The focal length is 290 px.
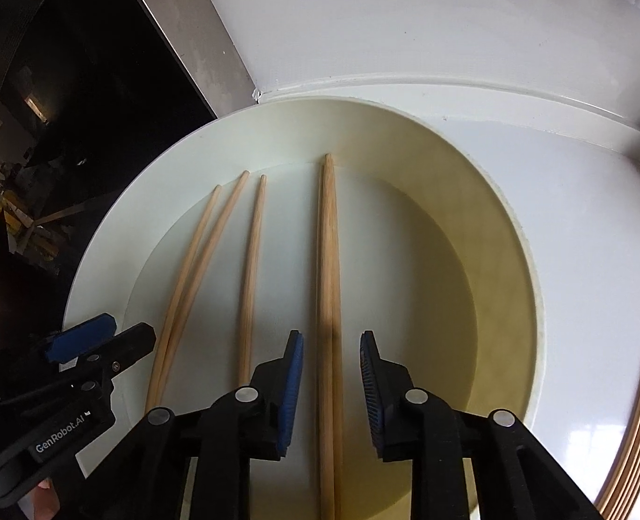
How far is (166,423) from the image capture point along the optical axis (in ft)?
0.202

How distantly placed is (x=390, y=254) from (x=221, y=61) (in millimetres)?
227

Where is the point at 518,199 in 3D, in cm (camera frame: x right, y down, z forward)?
(15.4, -5.0, 18.3)

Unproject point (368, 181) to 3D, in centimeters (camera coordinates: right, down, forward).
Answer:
(3.3, -5.4, 19.1)

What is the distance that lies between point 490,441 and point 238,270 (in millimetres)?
171

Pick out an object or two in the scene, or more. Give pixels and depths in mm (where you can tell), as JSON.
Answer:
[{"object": "plate", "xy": [110, 256], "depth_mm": 191}, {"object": "white counter", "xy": [610, 261]}, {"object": "single chopstick", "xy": [250, 279], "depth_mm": 178}]

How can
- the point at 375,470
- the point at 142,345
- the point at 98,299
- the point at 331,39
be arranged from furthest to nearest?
the point at 331,39
the point at 98,299
the point at 142,345
the point at 375,470

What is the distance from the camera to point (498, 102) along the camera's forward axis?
204 millimetres

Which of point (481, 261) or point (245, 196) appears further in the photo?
point (245, 196)

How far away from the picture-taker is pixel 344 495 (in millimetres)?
108

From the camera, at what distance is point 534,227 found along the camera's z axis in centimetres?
17.0

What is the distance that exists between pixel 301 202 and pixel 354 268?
0.064m

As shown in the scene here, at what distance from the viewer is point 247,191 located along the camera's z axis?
0.219m

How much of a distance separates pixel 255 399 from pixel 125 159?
33.1cm

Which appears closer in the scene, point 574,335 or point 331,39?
point 574,335

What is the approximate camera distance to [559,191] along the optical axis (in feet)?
0.574

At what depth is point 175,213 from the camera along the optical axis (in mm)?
226

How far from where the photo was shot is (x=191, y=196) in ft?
0.744
